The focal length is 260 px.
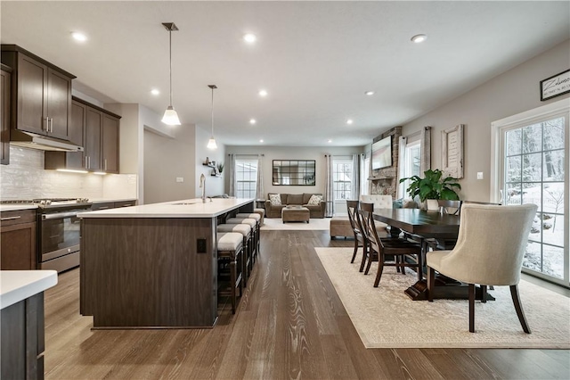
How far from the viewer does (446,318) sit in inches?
83.7

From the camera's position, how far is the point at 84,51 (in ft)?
9.94

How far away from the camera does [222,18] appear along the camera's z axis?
2.43 m

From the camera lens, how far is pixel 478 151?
405 cm

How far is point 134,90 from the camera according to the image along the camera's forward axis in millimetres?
4250

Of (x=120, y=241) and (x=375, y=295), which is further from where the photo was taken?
(x=375, y=295)

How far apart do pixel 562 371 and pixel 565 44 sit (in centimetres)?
322

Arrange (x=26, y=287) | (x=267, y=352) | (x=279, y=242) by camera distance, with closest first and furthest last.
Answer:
(x=26, y=287)
(x=267, y=352)
(x=279, y=242)

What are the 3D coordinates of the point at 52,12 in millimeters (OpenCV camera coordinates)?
(-2117, -1607, 2373)

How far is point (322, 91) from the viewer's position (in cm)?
429

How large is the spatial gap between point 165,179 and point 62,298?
4255mm

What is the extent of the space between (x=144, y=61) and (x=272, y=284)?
3120 millimetres

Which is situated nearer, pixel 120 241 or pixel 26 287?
pixel 26 287

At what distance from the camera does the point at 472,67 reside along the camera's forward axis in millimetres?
3400

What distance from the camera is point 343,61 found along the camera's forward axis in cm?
326

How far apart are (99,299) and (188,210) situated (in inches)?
35.5

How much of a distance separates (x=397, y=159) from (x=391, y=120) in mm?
1026

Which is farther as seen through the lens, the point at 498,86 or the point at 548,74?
the point at 498,86

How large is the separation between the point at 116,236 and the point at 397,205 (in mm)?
5234

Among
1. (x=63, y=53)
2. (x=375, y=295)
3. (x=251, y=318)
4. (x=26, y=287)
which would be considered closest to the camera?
(x=26, y=287)

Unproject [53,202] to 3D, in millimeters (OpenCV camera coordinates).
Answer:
(-2844, 159, 3213)

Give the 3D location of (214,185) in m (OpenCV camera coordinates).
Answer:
(-2.23, -0.13, 8.22)

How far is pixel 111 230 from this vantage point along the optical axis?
1.95 m
